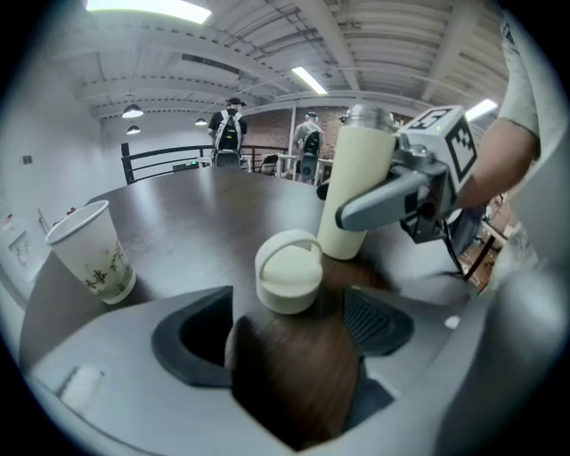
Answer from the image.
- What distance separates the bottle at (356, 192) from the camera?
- 4.9 inches.
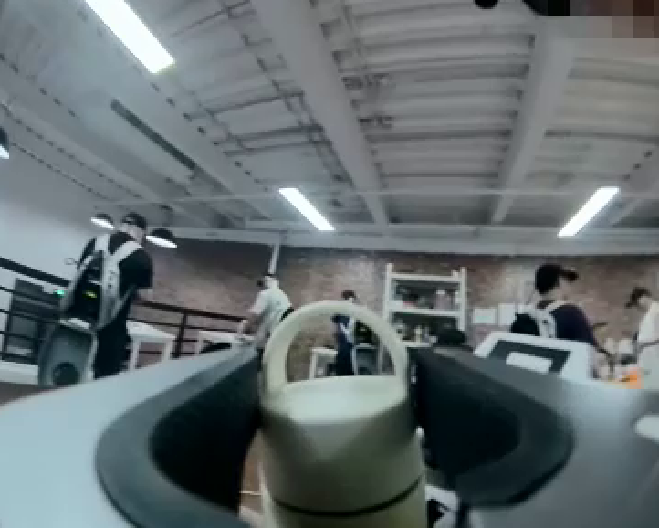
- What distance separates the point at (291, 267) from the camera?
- 182.7 inches.
